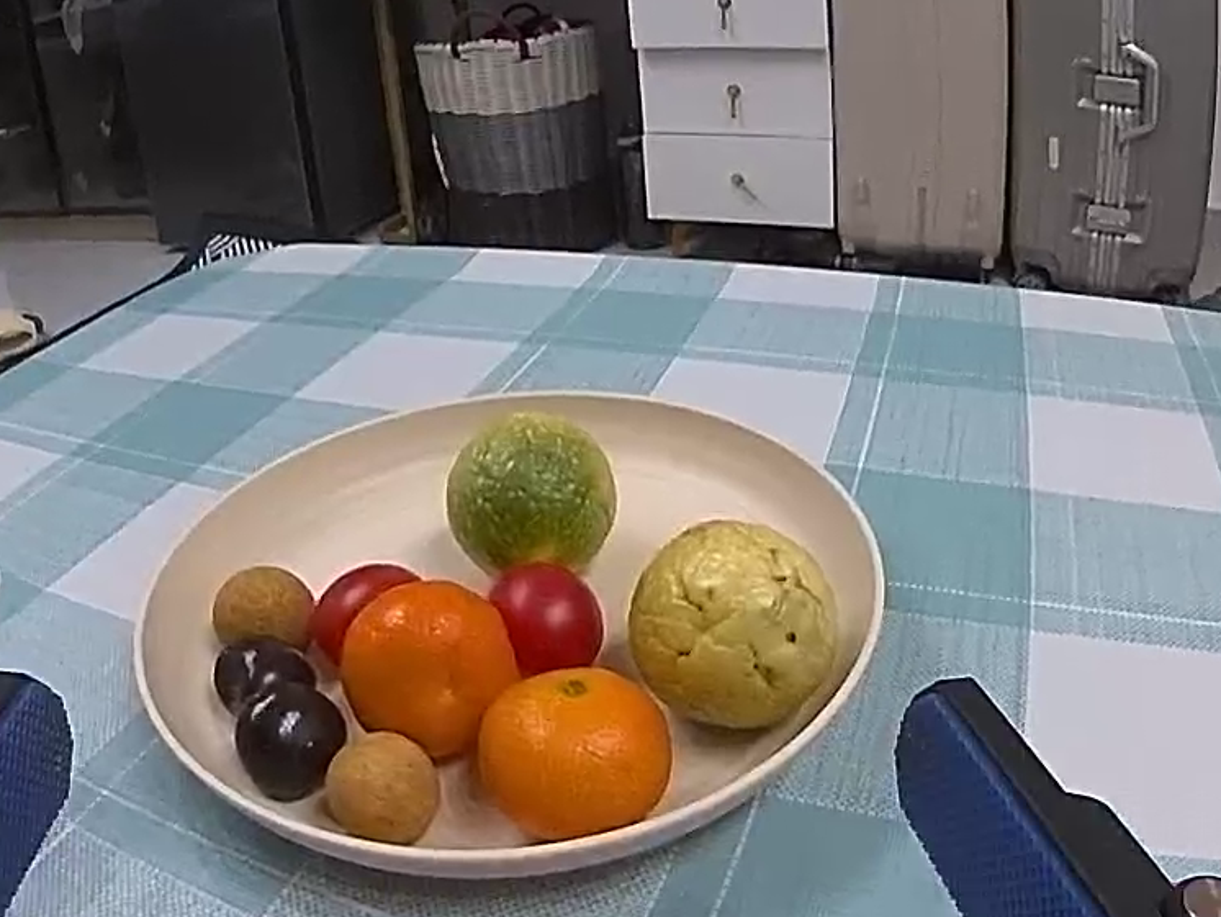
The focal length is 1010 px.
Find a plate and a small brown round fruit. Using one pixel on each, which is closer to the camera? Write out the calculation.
Plate: pixel (359, 495), depth ≈ 33.0 cm
Small brown round fruit: pixel (377, 783), depth ≈ 19.5 cm
Depths: 19.5 < 33.0
Answer: small brown round fruit
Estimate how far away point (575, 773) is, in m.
0.187
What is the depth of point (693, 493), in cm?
31.1
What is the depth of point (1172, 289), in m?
1.337
